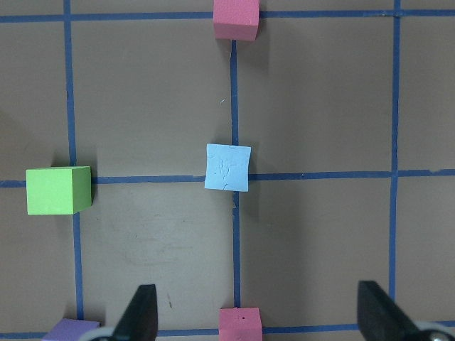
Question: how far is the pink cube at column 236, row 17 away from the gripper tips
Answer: 38.1 cm

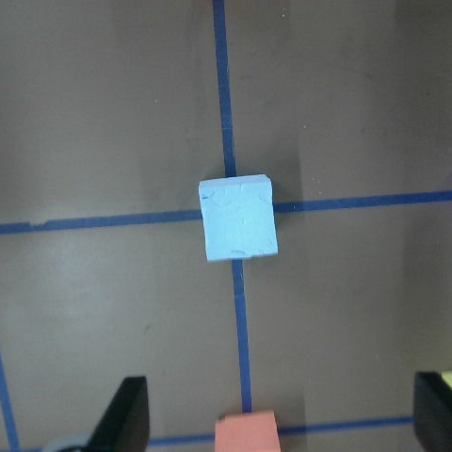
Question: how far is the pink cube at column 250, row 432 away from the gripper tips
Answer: 30.7 cm

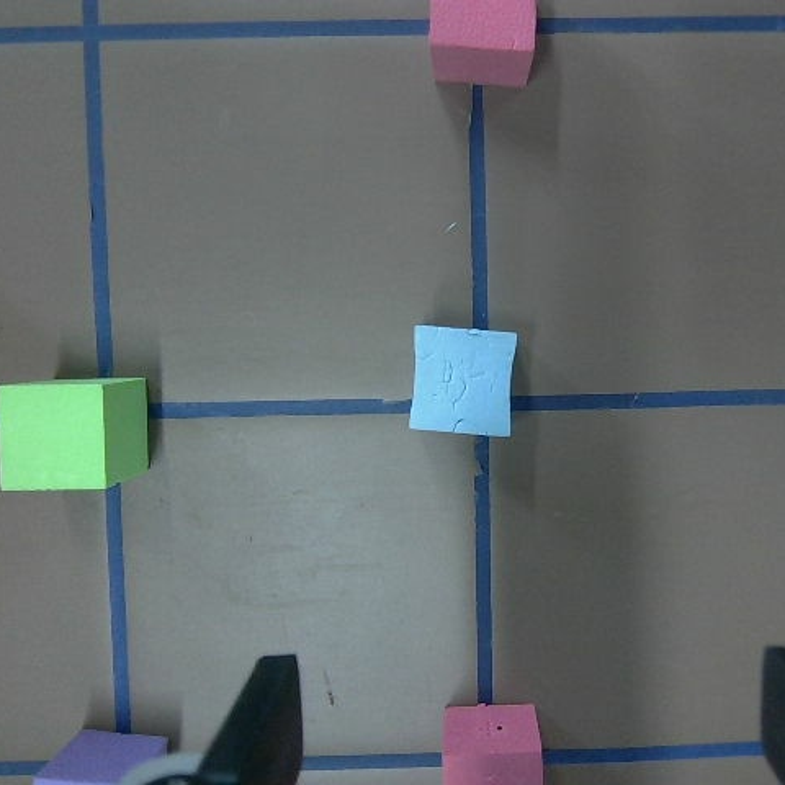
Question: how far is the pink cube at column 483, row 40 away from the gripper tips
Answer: 37.8 cm

